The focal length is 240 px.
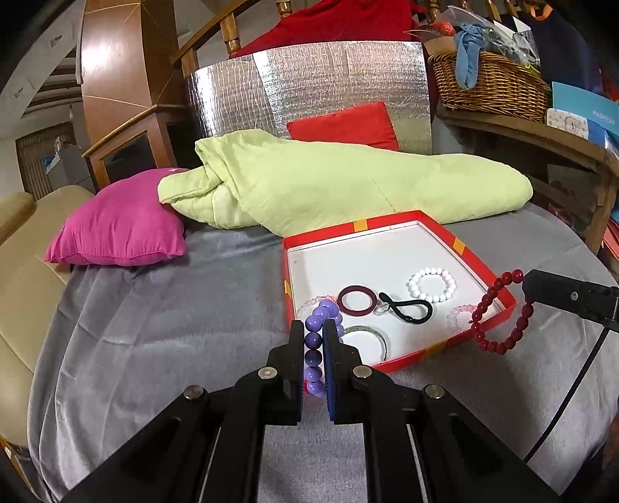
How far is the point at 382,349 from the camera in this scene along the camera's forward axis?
23.5 cm

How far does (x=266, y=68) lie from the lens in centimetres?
69.1

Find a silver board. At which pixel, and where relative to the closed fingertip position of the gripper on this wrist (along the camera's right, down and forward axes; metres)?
(310, 89), offset (0.004, -0.739, 0.630)

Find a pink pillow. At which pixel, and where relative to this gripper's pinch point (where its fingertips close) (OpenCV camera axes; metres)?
(120, 228), offset (-0.409, -0.114, 0.261)

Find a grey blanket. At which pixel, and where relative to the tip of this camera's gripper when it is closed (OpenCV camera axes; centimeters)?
[163,348], offset (-21.0, 8.5, 14.9)

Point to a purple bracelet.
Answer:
[314,341]

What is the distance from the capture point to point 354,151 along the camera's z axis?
420 millimetres

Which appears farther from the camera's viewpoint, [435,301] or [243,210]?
[243,210]

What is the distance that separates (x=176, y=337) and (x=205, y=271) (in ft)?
0.564

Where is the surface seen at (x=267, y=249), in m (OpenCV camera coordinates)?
(-0.083, -0.032, 0.462)

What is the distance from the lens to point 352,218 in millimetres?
429

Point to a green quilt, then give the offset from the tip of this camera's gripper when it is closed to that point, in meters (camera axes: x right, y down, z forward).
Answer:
(341, 186), offset (0.057, -0.176, 0.276)

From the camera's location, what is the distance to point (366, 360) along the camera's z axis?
0.228 metres

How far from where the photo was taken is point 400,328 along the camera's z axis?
0.817 ft

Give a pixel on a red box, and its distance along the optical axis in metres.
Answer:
[409, 359], 0.200 metres

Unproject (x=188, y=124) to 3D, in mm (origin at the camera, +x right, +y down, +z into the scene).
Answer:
(-518, -608, 795)

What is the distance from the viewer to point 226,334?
11.41 inches

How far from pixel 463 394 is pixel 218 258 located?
1.587 ft

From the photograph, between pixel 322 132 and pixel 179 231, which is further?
pixel 322 132

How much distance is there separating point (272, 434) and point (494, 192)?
1.888ft

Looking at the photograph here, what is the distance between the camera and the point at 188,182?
1.369 ft

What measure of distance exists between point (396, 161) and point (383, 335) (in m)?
0.343

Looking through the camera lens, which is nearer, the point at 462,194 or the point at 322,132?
the point at 462,194
